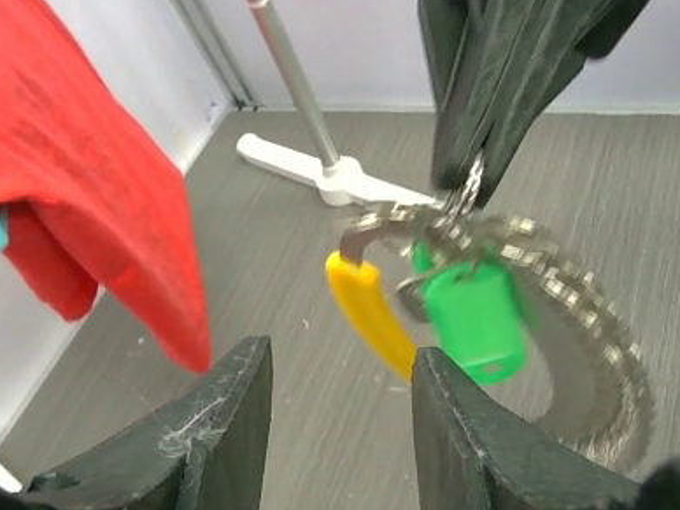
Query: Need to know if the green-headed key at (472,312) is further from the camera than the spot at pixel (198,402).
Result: yes
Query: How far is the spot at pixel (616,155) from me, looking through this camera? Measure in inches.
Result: roughly 28.2 inches
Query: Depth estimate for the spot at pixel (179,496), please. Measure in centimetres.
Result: roughly 7.2 centimetres
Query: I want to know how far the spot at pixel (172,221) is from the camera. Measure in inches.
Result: roughly 24.0 inches
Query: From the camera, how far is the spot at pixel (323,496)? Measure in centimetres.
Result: roughly 58.6 centimetres
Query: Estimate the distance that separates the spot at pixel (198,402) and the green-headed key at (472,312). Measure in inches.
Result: roughly 3.6 inches
